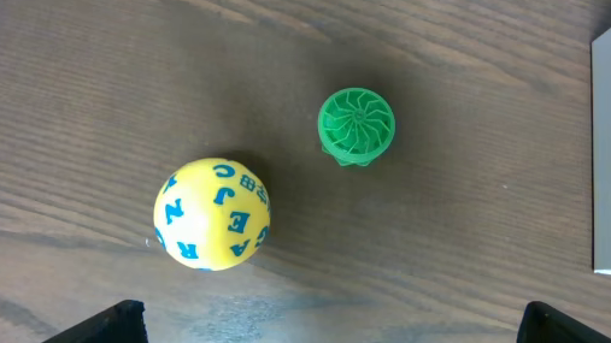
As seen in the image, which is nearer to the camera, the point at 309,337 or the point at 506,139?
the point at 309,337

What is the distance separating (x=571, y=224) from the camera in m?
0.27

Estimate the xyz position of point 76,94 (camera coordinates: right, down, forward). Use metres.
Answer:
(-0.162, -0.055, 0.288)

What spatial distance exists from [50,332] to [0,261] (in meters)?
0.06

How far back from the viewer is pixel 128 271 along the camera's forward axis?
0.26 meters

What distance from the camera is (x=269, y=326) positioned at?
252 mm

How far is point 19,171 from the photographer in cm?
27.3

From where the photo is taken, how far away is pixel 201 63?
0.972 feet

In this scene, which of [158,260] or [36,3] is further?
[36,3]

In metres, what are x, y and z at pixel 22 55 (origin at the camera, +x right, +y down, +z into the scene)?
(-0.203, -0.083, 0.295)

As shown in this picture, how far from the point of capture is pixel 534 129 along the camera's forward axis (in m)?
0.29

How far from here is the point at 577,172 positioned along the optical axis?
0.28 metres

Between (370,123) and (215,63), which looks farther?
(215,63)

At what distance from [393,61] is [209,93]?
0.461 feet

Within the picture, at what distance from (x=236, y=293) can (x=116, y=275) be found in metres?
0.08

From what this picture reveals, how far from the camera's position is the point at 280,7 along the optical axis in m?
0.31

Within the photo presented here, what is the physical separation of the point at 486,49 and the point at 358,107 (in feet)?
0.42

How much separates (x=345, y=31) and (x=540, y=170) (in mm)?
181

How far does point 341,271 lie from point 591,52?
26.8 cm

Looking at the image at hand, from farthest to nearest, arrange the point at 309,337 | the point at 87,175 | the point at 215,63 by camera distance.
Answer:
the point at 215,63, the point at 87,175, the point at 309,337

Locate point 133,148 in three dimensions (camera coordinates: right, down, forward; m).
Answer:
(-0.119, -0.016, 0.279)

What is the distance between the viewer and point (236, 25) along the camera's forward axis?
304mm

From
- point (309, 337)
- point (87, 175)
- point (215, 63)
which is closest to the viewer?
point (309, 337)
